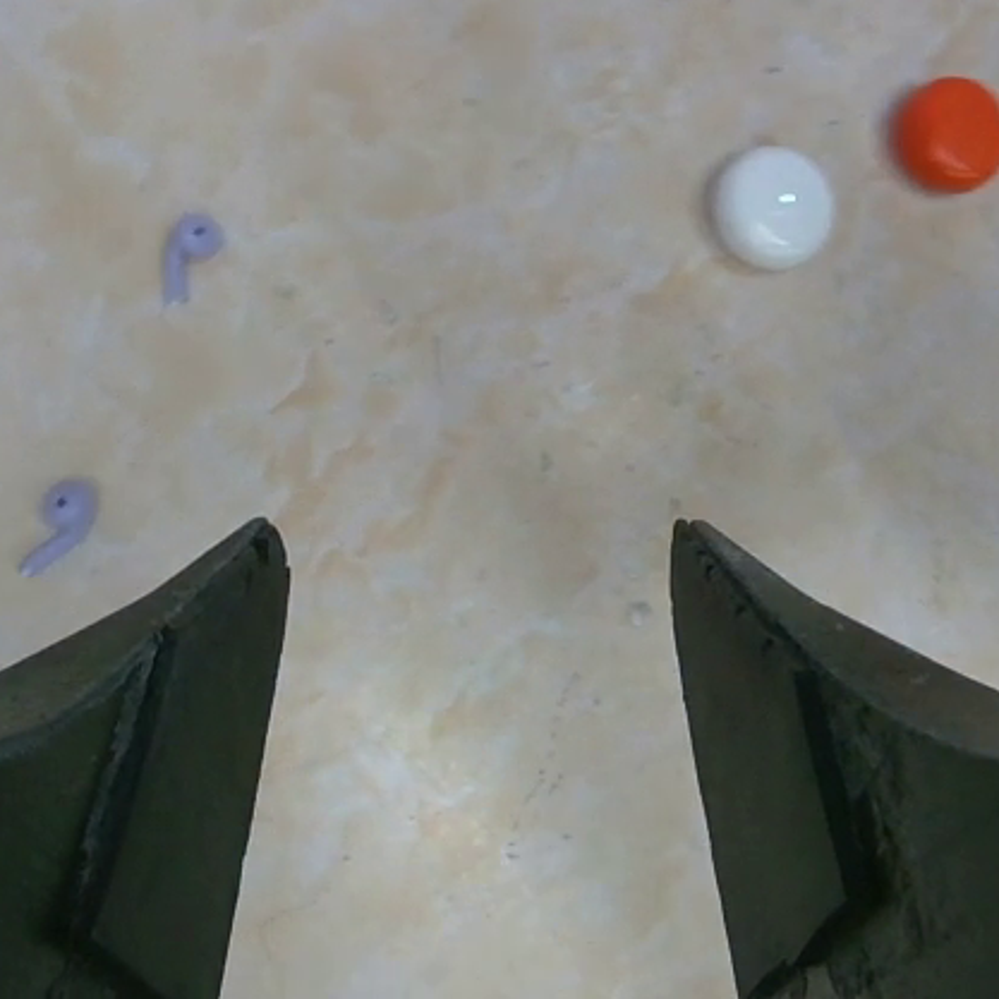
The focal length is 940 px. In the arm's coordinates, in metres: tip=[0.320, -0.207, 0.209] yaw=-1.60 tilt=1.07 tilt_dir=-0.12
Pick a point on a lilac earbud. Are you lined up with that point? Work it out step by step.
Lilac earbud: pixel (70, 506)
Spot straight below the gripper: (393, 581)
Offset right in the picture ≈ -0.108 m
Offset up in the picture ≈ 0.023 m
Picture right, in the arm's axes = (cos(yaw), sin(yaw)) = (cos(-1.60), sin(-1.60)) = (-0.029, -1.000)
Picture up, in the arm's axes = (-sin(yaw), cos(yaw)) = (1.000, -0.029)
Move = offset right × picture right + offset up × picture up = -0.108 × (-0.029, -1.000) + 0.023 × (1.000, -0.029) = (0.026, 0.107) m
Goal = tip + move = (0.320, -0.207) + (0.026, 0.107) = (0.346, -0.100) m
Length of the move = √(0.026² + 0.107²) = 0.110 m
Lined up (within 0.02 m)? 0.110 ≥ 0.02, so no
